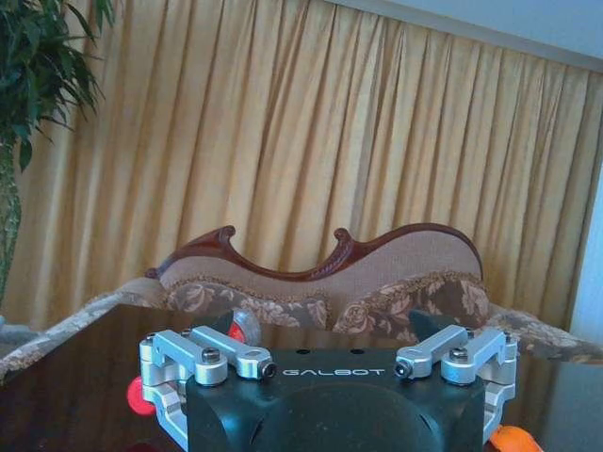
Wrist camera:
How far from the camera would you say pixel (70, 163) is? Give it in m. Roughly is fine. approx. 2.14 m
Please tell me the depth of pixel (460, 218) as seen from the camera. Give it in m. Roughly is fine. approx. 2.54 m
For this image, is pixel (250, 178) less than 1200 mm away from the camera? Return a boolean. false
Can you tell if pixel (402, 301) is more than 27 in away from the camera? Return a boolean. true
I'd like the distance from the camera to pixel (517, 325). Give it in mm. approx. 1567 mm
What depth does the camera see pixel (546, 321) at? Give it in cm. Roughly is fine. approx. 267 cm
